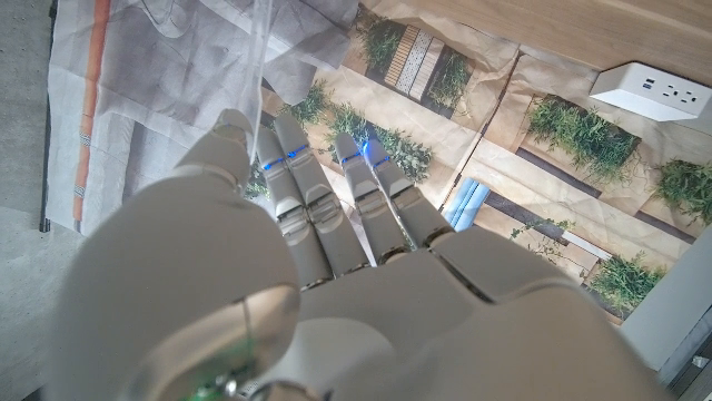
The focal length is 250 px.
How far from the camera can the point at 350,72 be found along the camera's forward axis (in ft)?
1.802

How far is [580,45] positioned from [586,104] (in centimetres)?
11.6

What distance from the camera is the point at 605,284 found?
551 millimetres

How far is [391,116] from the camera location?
1.824ft

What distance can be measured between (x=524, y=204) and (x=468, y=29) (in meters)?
0.364

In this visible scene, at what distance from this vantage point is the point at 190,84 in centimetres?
64.0

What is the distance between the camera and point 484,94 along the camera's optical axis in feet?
1.706

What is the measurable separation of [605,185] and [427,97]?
0.411 meters

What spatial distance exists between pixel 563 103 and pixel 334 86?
1.551 ft

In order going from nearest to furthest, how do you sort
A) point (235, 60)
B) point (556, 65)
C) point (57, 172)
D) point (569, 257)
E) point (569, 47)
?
point (569, 47)
point (556, 65)
point (569, 257)
point (235, 60)
point (57, 172)

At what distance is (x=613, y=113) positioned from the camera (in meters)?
0.498

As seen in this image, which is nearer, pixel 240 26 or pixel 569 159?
pixel 569 159

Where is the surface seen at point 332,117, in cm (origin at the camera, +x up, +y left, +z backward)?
(18.7, 4.2, -57.4)

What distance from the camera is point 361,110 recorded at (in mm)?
561

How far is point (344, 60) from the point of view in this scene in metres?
0.548

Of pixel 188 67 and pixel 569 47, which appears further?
pixel 188 67

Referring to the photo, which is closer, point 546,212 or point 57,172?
point 546,212

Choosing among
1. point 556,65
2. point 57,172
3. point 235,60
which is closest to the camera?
point 556,65

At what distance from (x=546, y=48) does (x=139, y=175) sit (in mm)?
1027

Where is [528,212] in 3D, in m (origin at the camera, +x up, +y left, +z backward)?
(-0.013, -0.396, -0.551)

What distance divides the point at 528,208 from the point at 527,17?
1.113 ft

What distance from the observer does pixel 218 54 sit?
24.06 inches

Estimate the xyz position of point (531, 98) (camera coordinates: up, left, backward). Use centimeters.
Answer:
(20.3, -37.2, -51.1)
